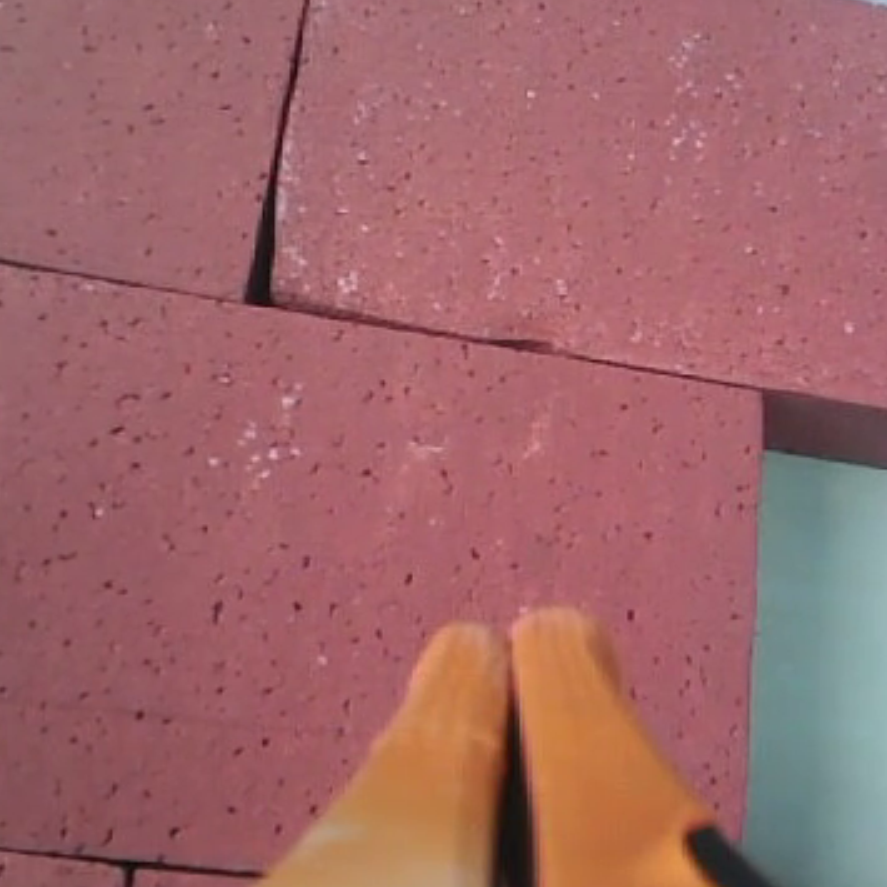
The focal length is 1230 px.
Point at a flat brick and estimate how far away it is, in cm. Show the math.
Position in the image: (231, 518)
Opposite edges: (198, 863), (257, 314)
Span in pixels = sqrt((257 - 198)^2 + (863 - 314)^2) = 552 px
Real span ≈ 11.7 cm
Depth = focal length * real span / span in pixels = 1230 * 11.7 / 552 = 26.1 cm
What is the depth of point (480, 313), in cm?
29.4
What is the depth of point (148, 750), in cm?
25.2
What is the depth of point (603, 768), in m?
0.088
